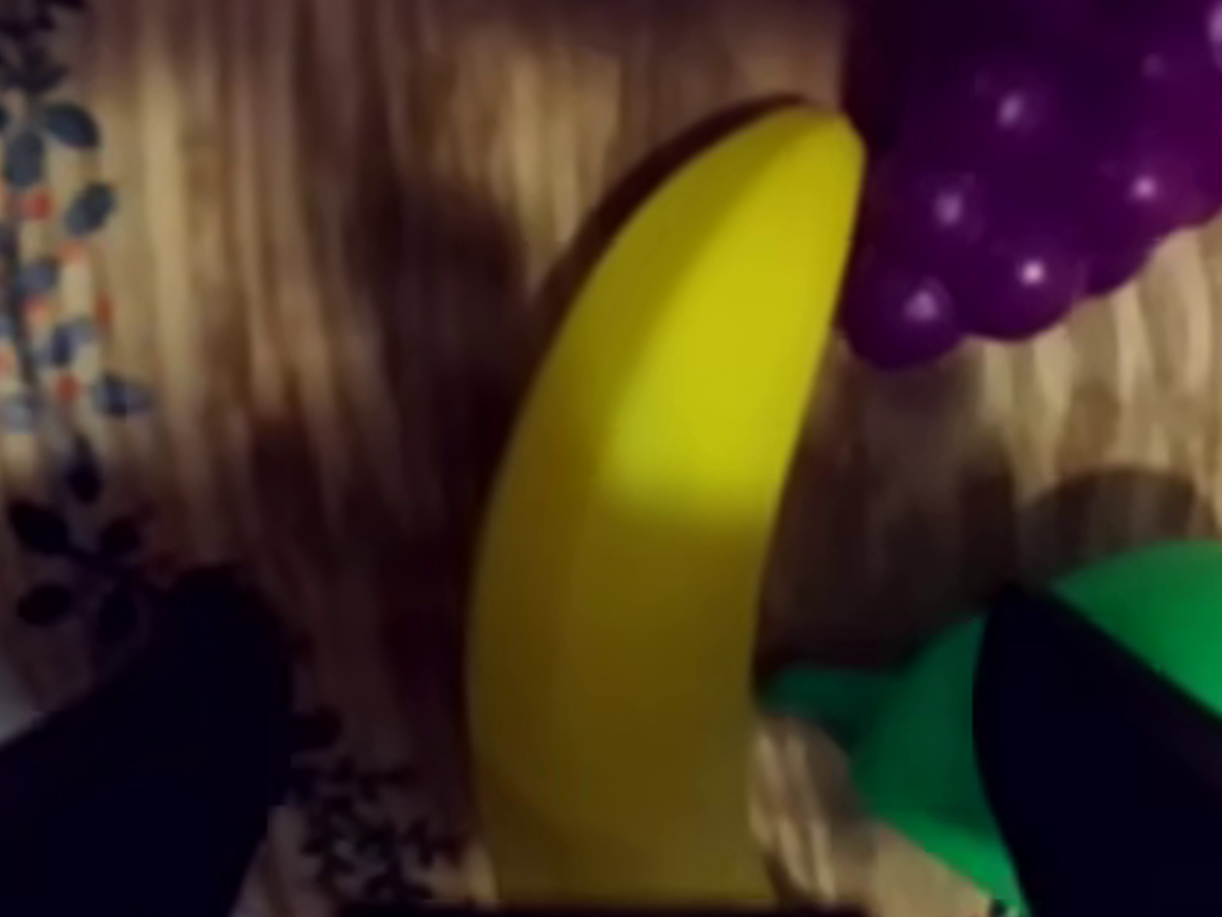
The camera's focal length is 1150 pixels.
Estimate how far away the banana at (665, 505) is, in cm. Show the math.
Physical size ≈ 3.0 cm
Endpoints: (496, 486), (773, 518)
Apparent size = √((773 − 496)² + (518 − 486)²) = 279 px
Depth = focal length × physical size / apparent size = 1150 × 3.0 / 279 = 12.4 cm
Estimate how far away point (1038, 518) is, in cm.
17.1
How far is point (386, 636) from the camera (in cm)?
14.0
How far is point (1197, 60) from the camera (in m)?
0.114
